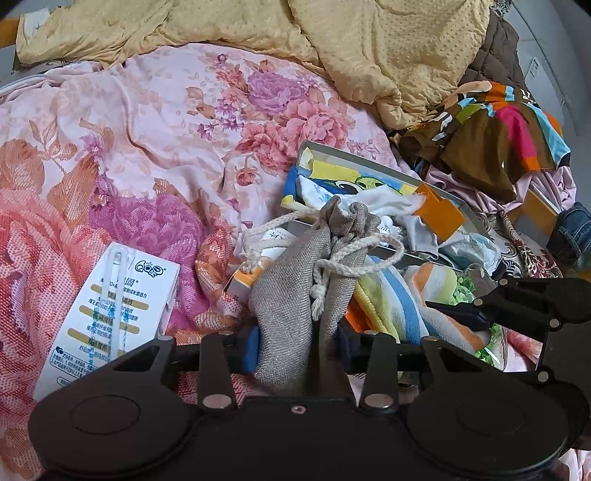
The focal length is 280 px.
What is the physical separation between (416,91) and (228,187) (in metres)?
0.58

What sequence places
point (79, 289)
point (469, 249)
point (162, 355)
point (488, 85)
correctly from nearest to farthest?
point (162, 355) < point (79, 289) < point (469, 249) < point (488, 85)

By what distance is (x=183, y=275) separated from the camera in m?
0.18

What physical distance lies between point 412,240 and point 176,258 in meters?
0.24

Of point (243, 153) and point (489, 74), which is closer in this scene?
point (243, 153)

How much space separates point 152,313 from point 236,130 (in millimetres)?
372

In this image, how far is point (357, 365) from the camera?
103mm

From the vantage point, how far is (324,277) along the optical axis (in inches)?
6.05

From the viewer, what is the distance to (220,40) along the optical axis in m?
0.44

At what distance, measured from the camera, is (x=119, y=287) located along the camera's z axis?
0.424 ft

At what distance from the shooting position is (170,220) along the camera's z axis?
208 millimetres

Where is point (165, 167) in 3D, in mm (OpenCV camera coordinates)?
(-154, -102, 282)

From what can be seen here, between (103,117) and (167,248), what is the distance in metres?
0.17

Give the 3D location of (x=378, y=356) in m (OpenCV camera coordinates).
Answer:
(0.026, 0.033, 0.085)

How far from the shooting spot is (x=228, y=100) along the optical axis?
41.7cm

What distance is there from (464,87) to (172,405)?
841mm

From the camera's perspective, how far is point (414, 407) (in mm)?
53

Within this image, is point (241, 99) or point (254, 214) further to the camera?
point (241, 99)

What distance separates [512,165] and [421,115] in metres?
0.26

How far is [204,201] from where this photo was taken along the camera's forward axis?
230mm

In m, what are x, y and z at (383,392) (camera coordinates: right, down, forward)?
(0.022, 0.035, 0.062)

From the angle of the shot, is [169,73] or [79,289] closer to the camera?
[79,289]

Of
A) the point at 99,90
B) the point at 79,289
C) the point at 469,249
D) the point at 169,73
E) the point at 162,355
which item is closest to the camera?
the point at 162,355
